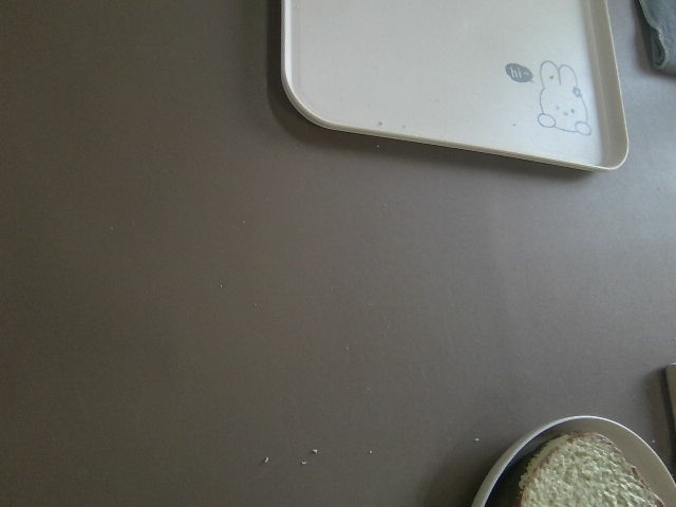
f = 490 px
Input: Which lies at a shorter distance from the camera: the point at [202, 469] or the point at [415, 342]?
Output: point at [202, 469]
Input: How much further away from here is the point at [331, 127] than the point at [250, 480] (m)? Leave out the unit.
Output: 0.057
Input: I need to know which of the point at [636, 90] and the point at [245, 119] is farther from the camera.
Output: point at [636, 90]
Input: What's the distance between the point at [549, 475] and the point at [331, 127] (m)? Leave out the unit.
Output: 0.251
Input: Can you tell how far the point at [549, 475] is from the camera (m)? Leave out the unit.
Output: 0.289
